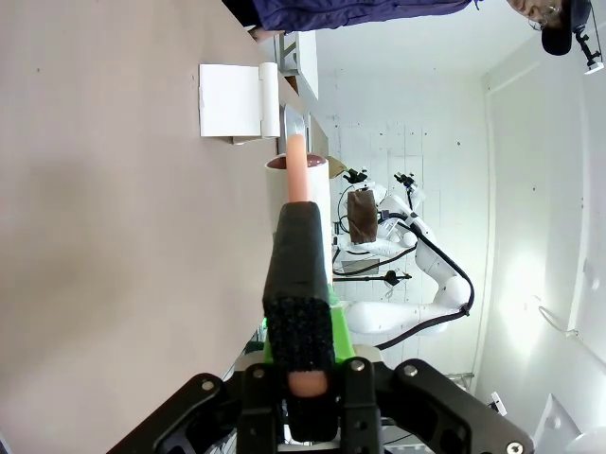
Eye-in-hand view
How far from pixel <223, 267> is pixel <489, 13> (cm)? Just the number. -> 320.3
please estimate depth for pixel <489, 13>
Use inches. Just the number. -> 88.1
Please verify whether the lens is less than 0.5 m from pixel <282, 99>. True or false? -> False
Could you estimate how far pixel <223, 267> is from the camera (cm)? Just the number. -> 49.8
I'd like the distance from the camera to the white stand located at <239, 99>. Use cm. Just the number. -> 43.5
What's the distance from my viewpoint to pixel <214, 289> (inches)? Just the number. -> 18.2
